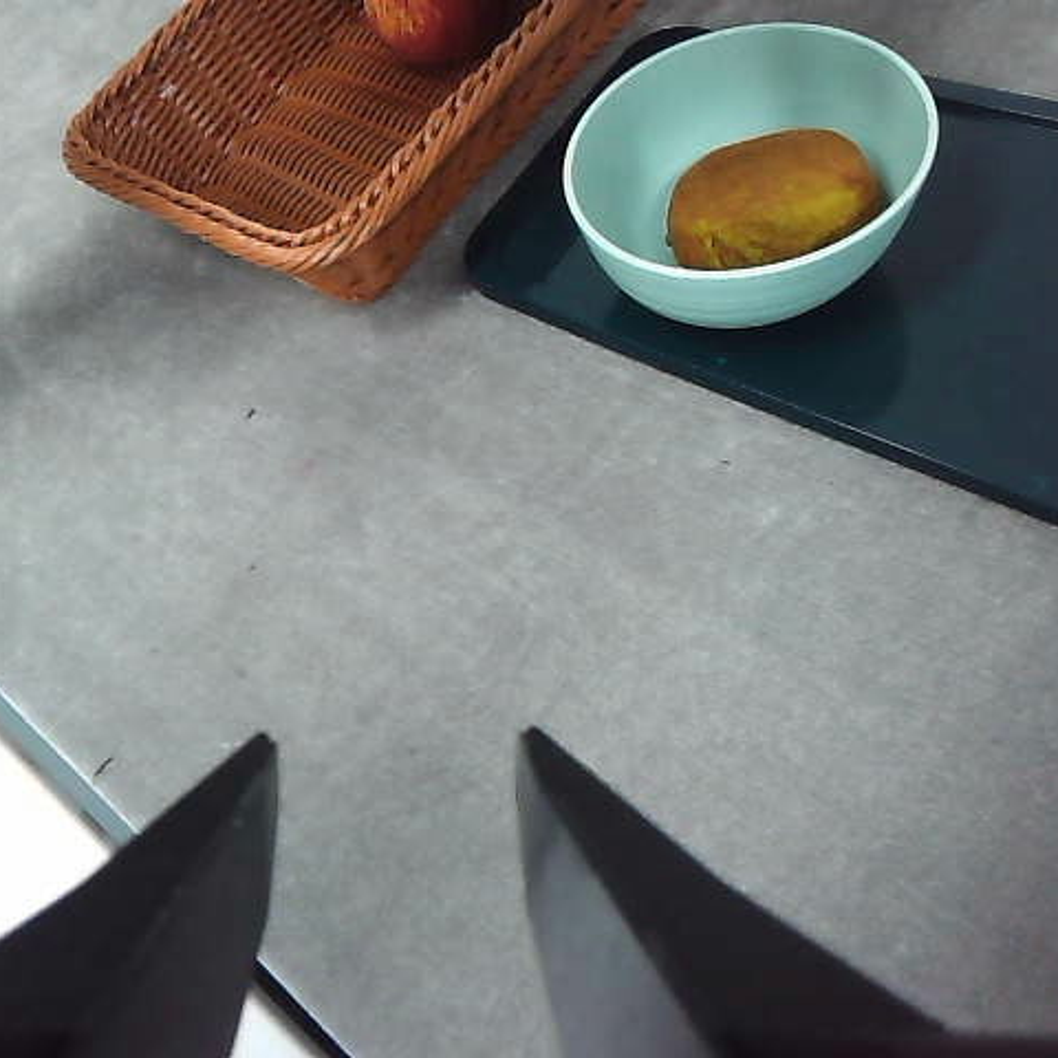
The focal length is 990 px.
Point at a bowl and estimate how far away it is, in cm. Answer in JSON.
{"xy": [730, 87], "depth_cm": 37.8}
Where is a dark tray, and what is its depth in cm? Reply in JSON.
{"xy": [940, 364], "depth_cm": 33.8}
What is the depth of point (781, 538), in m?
0.33
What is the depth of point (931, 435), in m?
0.33
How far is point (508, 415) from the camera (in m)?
0.39
